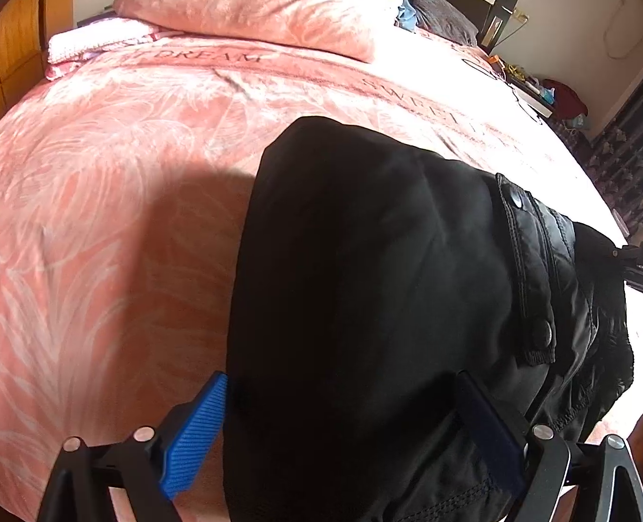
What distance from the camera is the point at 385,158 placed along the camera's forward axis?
0.461ft

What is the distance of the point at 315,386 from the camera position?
0.103m

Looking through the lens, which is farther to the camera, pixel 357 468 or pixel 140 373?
pixel 140 373

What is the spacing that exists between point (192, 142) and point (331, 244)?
217mm

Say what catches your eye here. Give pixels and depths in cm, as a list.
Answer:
- cluttered side table (533,88): 126.8 cm

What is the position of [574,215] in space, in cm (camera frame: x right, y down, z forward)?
(49.4, -10.6, 41.3)

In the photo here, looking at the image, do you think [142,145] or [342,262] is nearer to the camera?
[342,262]

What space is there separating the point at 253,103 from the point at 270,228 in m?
0.253

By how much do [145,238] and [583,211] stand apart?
0.768 m

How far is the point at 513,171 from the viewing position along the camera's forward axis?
15.84 inches

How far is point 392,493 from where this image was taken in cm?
8.5

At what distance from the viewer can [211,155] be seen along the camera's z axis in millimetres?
247

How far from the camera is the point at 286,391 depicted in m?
0.107

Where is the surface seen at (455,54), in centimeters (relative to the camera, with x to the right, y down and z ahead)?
(57.3, -95.7, 97.3)

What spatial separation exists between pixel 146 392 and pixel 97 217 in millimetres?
148

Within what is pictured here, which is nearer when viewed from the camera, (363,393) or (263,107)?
(363,393)

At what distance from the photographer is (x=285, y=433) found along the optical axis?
0.101 m

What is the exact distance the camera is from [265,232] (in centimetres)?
14.5
